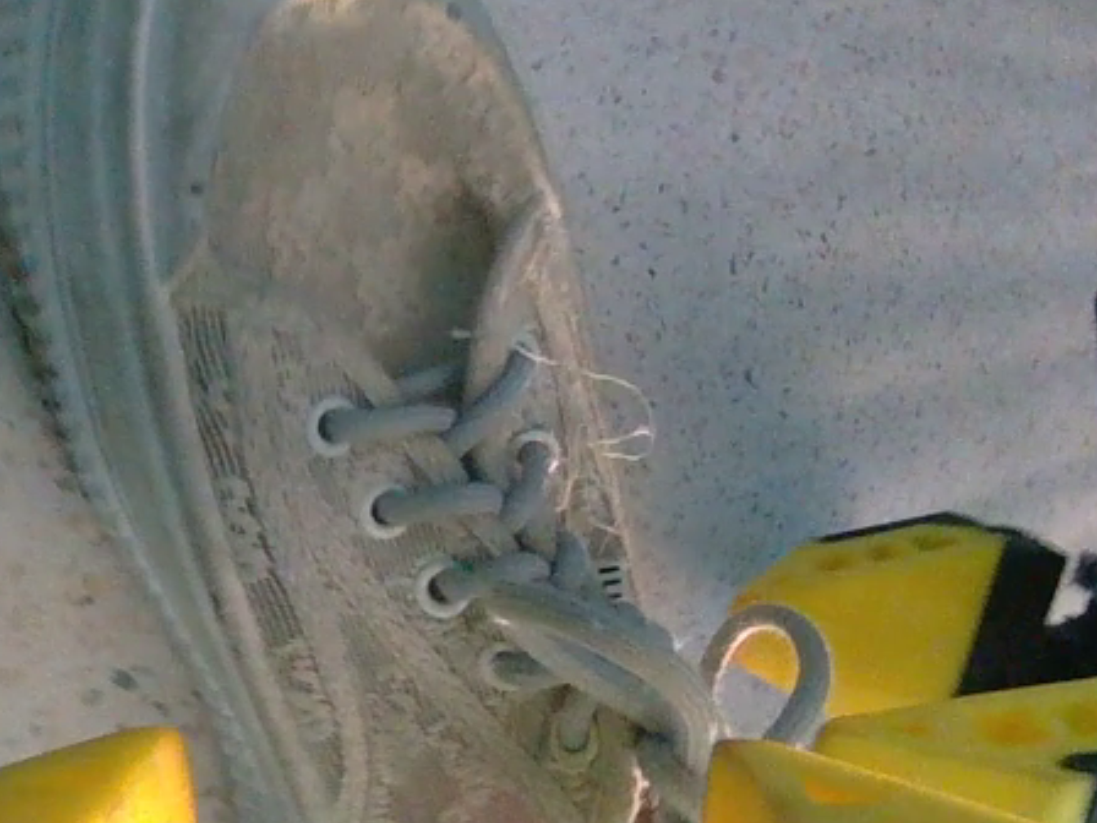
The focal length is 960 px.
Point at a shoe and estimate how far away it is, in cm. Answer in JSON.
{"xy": [437, 731], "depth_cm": 14.5}
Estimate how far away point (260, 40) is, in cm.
12.7
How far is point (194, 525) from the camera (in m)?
0.13
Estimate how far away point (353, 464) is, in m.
0.14
